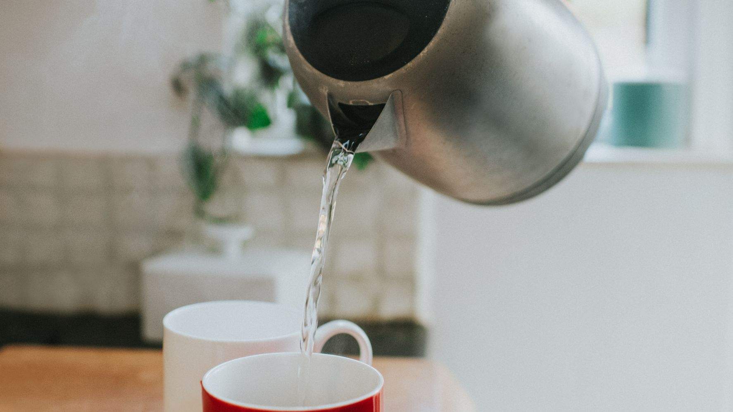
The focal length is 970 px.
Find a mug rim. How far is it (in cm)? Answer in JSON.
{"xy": [293, 408], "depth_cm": 45.2}
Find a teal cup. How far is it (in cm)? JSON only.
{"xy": [646, 115], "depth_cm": 118.1}
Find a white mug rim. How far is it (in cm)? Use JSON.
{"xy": [218, 339], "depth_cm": 50.8}
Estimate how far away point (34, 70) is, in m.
0.56
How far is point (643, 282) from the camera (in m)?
1.08
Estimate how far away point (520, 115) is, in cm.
52.0
